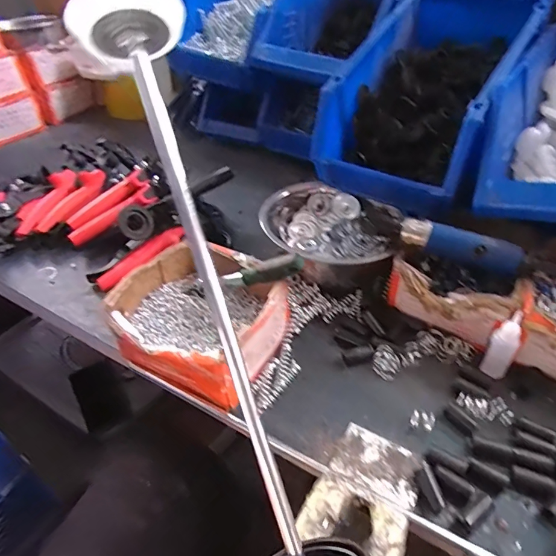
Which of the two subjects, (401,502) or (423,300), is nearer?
(401,502)

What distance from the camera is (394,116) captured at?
60.3 centimetres

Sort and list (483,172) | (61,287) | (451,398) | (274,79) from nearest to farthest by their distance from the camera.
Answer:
(451,398) → (483,172) → (61,287) → (274,79)

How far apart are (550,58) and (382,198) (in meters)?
0.288

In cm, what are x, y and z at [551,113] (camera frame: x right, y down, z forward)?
(35.1, -21.1, 52.5)

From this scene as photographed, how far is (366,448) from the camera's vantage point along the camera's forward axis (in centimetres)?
37.3

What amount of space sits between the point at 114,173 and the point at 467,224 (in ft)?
1.790

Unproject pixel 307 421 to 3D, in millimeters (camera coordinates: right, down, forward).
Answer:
(28, 138, 400)

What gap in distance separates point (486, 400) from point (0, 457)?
663 millimetres

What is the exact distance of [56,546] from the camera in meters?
0.420

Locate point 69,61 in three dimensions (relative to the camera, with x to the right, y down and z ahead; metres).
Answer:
(-0.445, -0.461, 0.931)

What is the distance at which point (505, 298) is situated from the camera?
418 millimetres

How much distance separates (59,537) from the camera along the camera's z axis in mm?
427

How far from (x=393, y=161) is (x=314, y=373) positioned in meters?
0.334

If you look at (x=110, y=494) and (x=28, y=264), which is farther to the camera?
(x=28, y=264)

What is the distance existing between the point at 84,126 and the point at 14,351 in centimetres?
54.0

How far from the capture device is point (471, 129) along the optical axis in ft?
1.483

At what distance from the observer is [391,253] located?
48.1cm

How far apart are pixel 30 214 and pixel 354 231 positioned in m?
0.469

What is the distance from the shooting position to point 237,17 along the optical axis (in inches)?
31.96

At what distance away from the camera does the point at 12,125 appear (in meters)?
0.903

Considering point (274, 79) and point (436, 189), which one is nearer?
point (436, 189)

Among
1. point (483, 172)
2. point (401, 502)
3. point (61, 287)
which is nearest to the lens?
point (401, 502)
